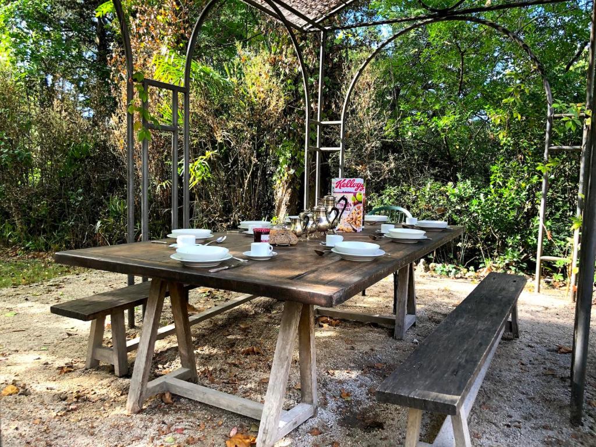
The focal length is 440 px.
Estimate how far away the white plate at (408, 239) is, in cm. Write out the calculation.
Edges: (385, 237), (427, 238)
Actual span ≈ 25.3 cm
Apparent span = √((427 − 385)² + (238 − 237)²) = 42 px
Depth = focal length × actual span ÷ apparent span = 440 × 25.3 ÷ 42 = 265.0 cm
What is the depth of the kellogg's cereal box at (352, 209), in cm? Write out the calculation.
Edges: (348, 178), (348, 232)
Actual span ≈ 33.8 cm
Apparent span = 232 − 178 = 54 px
Depth = focal length × actual span ÷ apparent span = 440 × 33.8 ÷ 54 = 275.4 cm
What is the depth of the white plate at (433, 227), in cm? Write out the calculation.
Edges: (416, 227), (448, 228)
Actual span ≈ 23.4 cm
Apparent span = √((448 − 416)² + (228 − 227)²) = 32 px
Depth = focal length × actual span ÷ apparent span = 440 × 23.4 ÷ 32 = 321.8 cm
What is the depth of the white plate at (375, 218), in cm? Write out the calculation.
Edges: (364, 218), (389, 219)
Actual span ≈ 20.5 cm
Apparent span = √((389 − 364)² + (219 − 218)²) = 25 px
Depth = focal length × actual span ÷ apparent span = 440 × 20.5 ÷ 25 = 360.8 cm
